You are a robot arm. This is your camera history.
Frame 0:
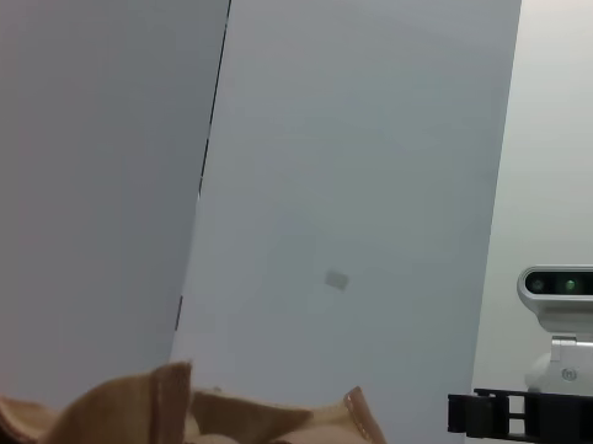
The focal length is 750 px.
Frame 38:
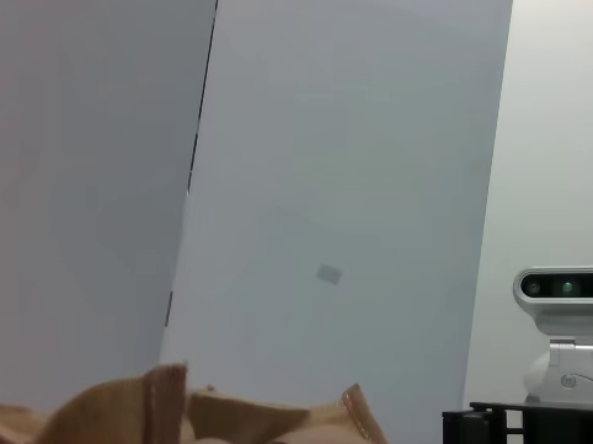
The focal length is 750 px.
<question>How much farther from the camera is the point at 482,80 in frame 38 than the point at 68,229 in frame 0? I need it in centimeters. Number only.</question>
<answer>27.2</answer>
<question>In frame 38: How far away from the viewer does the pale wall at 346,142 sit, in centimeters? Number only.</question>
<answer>101.3</answer>
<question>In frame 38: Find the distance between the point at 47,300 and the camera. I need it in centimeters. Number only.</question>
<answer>77.3</answer>
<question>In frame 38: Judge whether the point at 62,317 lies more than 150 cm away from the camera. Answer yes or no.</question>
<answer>no</answer>
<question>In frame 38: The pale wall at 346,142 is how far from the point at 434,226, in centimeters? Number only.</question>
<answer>17.2</answer>
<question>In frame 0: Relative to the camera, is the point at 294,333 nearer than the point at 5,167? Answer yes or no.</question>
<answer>no</answer>
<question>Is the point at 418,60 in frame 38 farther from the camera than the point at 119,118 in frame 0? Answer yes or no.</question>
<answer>yes</answer>
